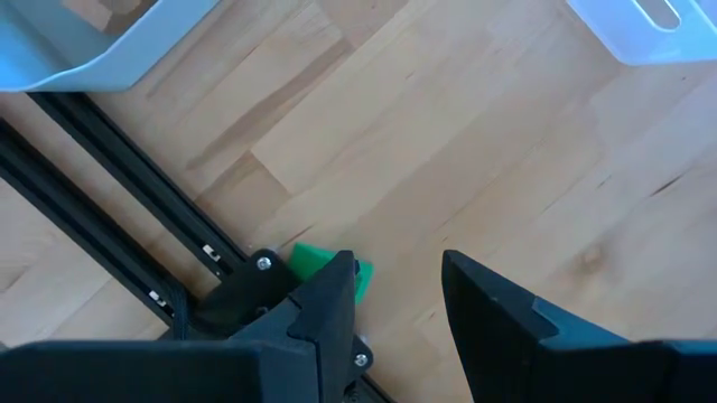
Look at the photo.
in-plane offset from the tool axis to the white bin at (61, 56): 8in left / 3in up
axial distance tip to the green wedge block: 6in
required lateral move for the green wedge block: left
distance camera to the white bin at (61, 56): 10in
